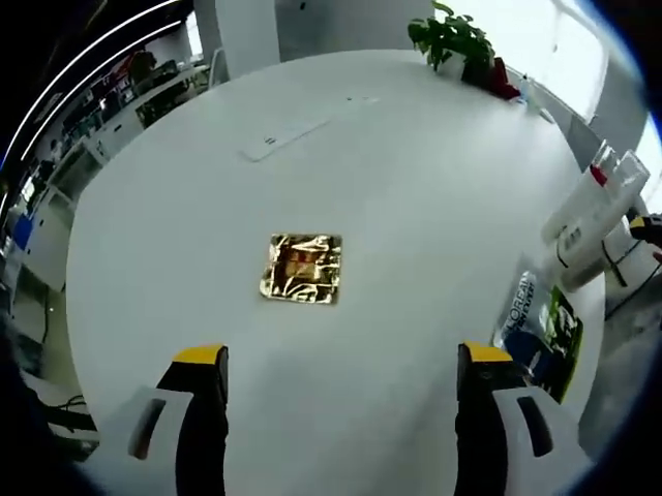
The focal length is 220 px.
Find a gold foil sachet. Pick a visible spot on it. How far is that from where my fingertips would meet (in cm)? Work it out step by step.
Where the fingertips would meet: at (331, 332), depth ~ 12.4 cm
Gold foil sachet: at (302, 273), depth ~ 17.9 cm
Forward = object depth - fingertip depth = 17.9 - 12.4 = 5.5 cm
Right of the fingertips ~ -2.5 cm
Down from the fingertips ~ -3.0 cm
Straight-line distance = sqrt(forward**2 + right**2 + down**2) = sqrt(5.5**2 + (-2.5)**2 + (-3.0)**2) = 6.7 cm
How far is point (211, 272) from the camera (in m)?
0.18
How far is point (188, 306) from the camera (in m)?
0.16
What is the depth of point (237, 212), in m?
0.22
